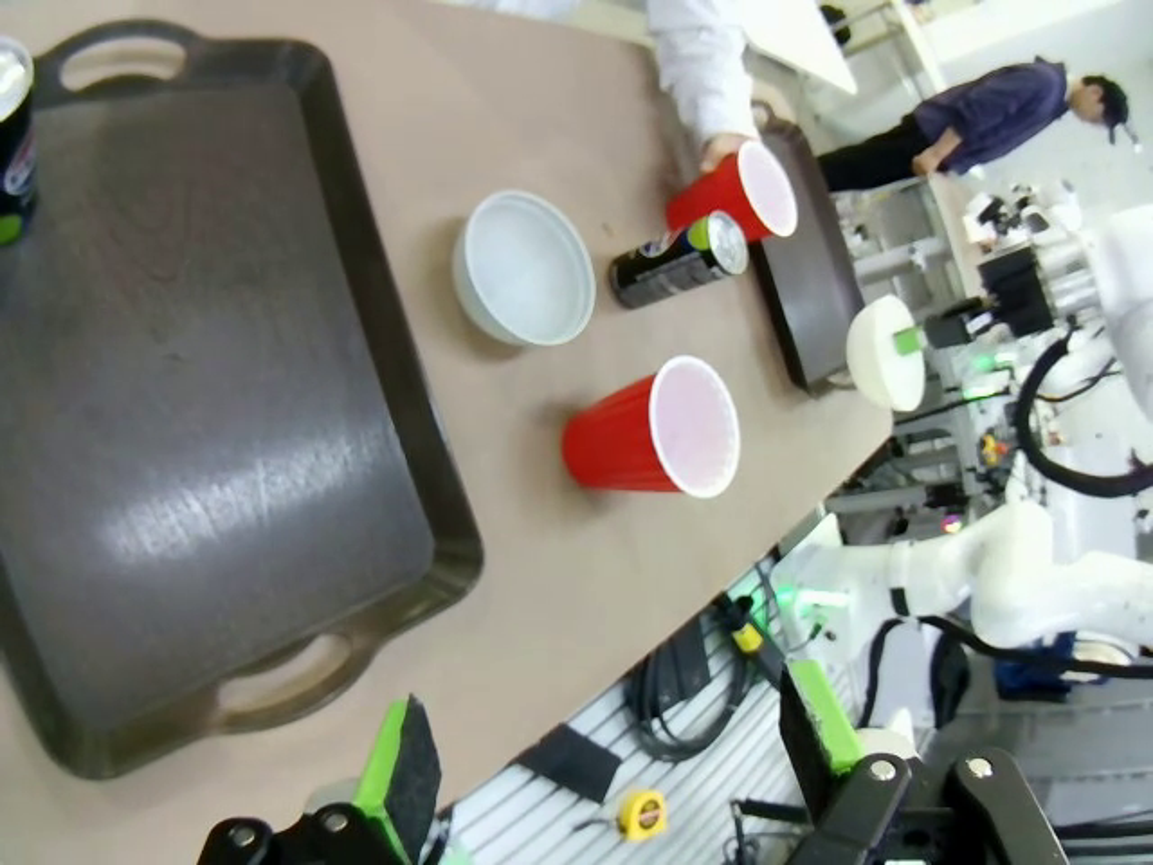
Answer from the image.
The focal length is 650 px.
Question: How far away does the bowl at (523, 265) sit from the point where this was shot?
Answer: Around 47.9 cm.

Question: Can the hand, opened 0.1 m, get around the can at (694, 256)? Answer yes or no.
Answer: yes

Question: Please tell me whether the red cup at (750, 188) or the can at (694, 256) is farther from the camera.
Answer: The red cup, I'd say.

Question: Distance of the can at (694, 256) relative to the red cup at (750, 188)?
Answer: Somewhere around 13.7 cm.

